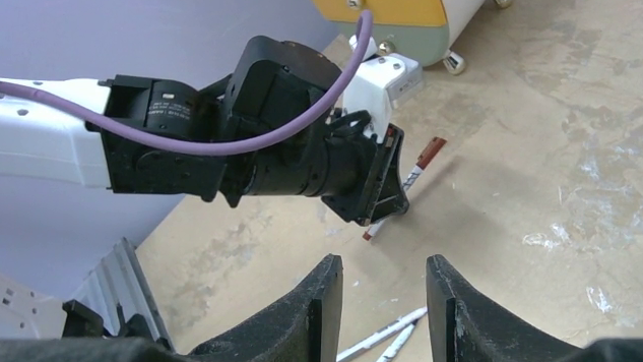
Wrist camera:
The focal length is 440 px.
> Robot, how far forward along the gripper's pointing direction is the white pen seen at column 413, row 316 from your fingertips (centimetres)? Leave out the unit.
10.9
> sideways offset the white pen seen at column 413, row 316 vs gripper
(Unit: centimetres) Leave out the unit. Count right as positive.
2.7
